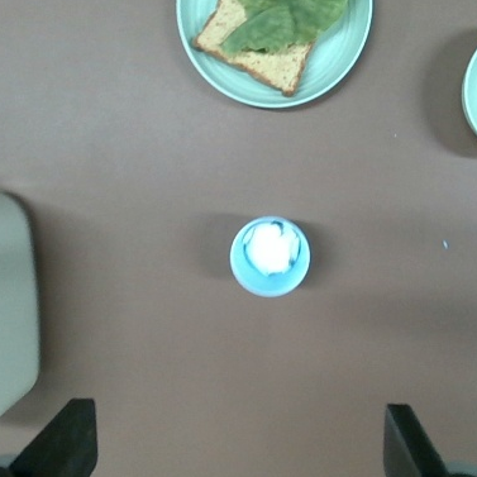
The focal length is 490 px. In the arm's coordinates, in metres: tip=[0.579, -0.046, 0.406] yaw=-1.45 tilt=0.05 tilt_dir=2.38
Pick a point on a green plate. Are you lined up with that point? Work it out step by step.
Green plate: pixel (337, 49)
Where the gripper would land: (276, 261)
Gap right in the picture ≈ 0.066 m
Gap up in the picture ≈ 0.223 m
Picture right, in the arm's axes = (cos(yaw), sin(yaw)) = (cos(-1.45), sin(-1.45)) = (0.121, -0.993)
Picture up, in the arm's axes = (-sin(yaw), cos(yaw)) = (0.993, 0.121)
Move = gap right × picture right + gap up × picture up = 0.066 × (0.121, -0.993) + 0.223 × (0.993, 0.121) = (0.229, -0.039) m
Target = tip + move = (0.579, -0.046) + (0.229, -0.039) = (0.808, -0.085) m
Length of the move = √(0.229² + (-0.039)²) = 0.232 m
Lined up (within 0.02 m)? 0.232 ≥ 0.02, so no
